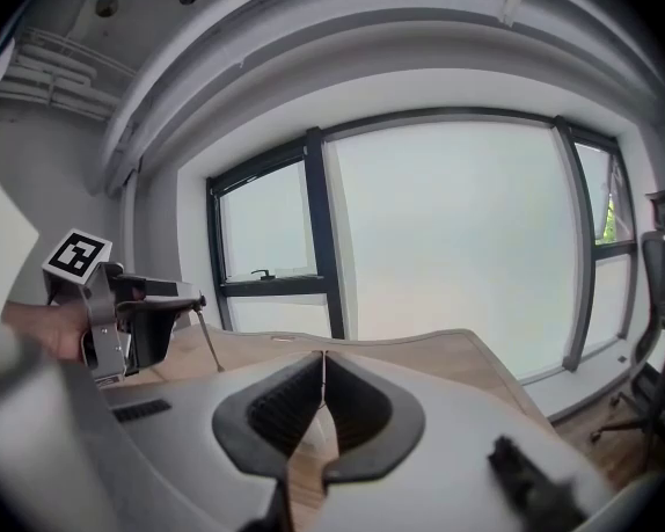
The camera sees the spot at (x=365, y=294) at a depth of 973 millimetres.
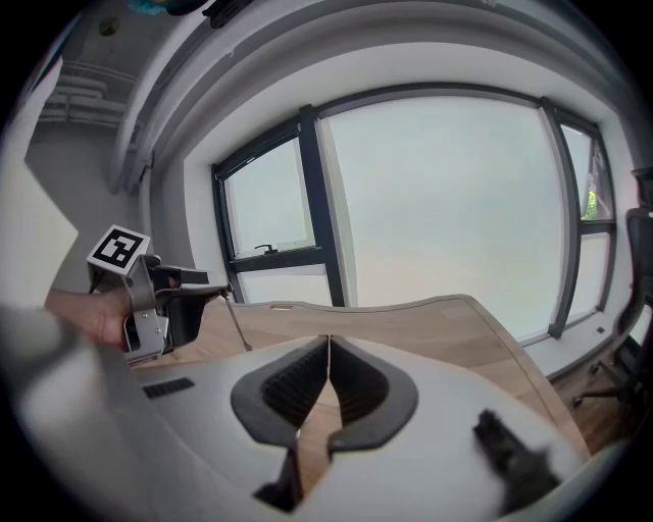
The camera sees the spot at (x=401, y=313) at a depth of 416 millimetres.
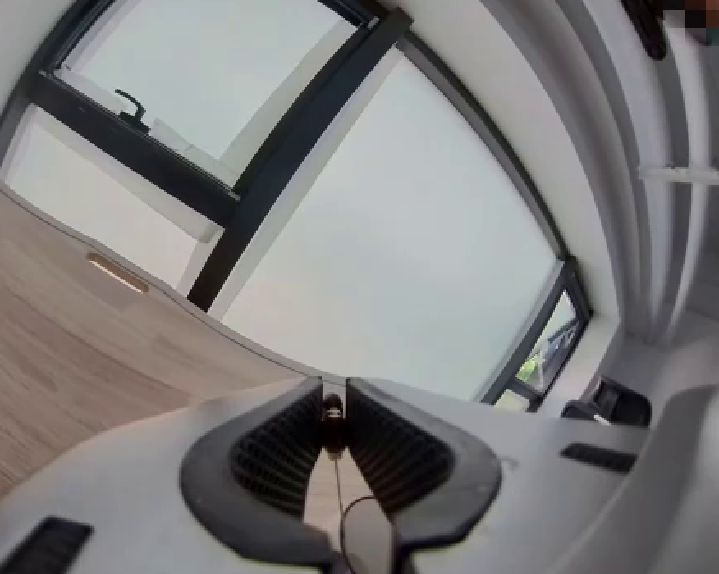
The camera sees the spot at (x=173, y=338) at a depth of 277 millimetres.
